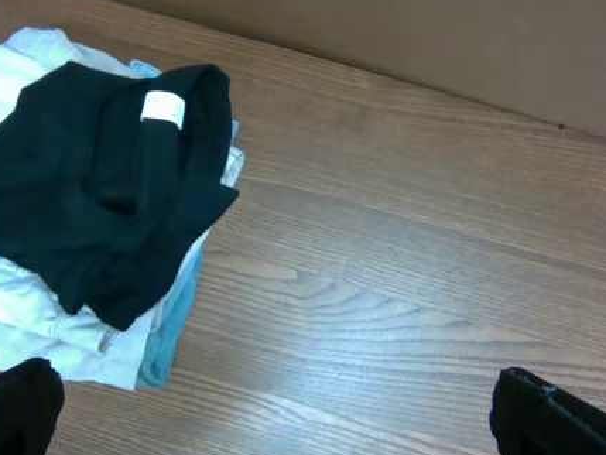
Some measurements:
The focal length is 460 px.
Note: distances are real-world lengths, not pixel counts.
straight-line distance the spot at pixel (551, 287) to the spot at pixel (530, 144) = 17cm
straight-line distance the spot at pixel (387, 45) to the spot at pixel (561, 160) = 25cm
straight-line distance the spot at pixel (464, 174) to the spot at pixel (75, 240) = 41cm
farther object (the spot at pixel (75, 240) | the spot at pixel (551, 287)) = The spot at pixel (551, 287)
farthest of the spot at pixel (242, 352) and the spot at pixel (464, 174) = The spot at pixel (464, 174)
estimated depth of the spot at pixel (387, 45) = 49cm
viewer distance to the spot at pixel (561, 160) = 55cm
